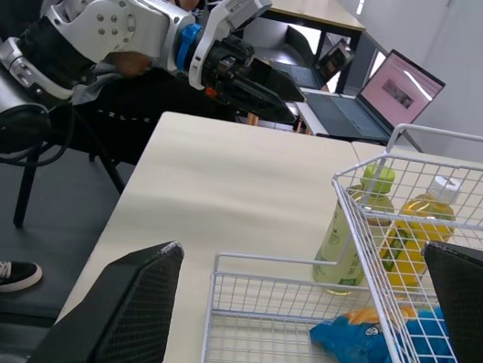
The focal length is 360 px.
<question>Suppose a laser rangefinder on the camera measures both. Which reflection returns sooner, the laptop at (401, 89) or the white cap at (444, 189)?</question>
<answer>the white cap</answer>
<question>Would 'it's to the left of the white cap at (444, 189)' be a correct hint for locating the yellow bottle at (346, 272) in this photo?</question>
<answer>yes</answer>
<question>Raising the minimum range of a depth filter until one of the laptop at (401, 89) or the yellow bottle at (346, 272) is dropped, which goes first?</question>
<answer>the yellow bottle</answer>
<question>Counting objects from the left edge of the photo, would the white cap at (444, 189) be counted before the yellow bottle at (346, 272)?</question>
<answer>no</answer>
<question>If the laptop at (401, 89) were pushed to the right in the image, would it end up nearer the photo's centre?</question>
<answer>no</answer>
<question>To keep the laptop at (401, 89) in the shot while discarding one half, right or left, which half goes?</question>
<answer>left</answer>
